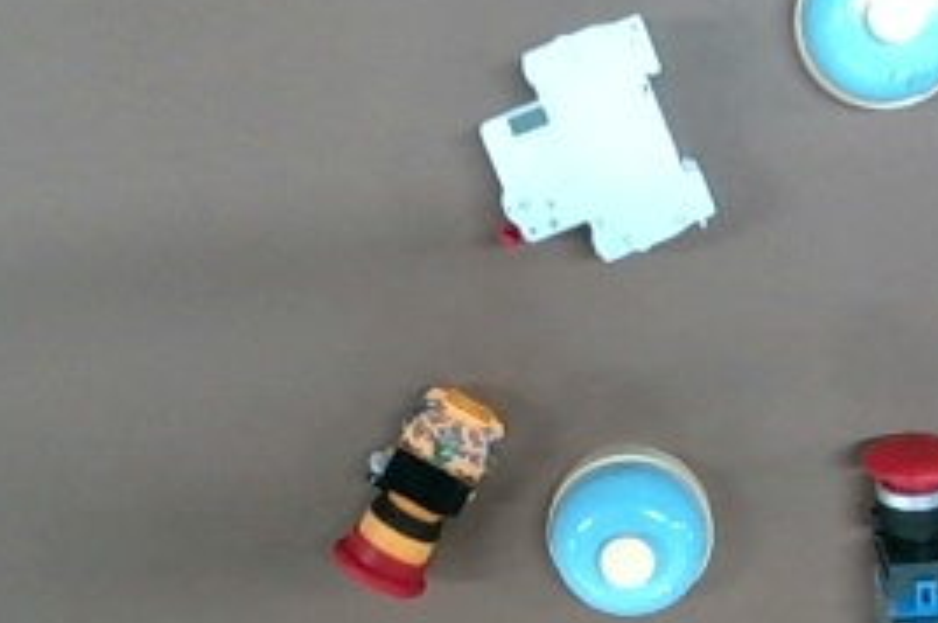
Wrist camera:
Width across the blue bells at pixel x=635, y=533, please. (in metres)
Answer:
That'd be about 0.061 metres.
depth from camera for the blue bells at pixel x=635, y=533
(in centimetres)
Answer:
About 49.5 centimetres from the camera.
